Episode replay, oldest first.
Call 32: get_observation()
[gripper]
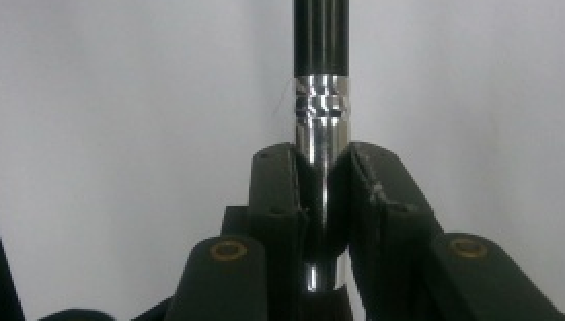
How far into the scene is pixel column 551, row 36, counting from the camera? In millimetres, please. 163 mm
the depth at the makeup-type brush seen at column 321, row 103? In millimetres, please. 88 mm
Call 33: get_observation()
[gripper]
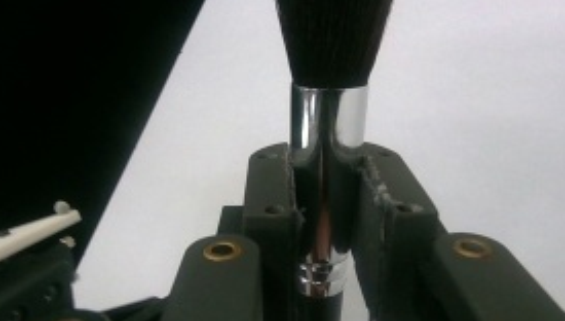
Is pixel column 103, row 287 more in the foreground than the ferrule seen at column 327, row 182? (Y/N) N
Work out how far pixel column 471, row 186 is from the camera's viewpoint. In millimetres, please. 212 mm
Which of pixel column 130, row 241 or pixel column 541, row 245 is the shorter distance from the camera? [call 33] pixel column 541, row 245
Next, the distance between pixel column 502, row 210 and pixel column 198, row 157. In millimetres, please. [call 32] 116 mm
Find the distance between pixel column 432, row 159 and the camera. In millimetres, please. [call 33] 235 mm
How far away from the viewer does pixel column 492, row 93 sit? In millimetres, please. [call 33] 229 mm
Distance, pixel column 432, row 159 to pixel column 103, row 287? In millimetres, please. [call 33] 325 mm
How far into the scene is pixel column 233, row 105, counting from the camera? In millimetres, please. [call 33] 400 mm
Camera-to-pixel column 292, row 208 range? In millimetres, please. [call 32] 75 mm
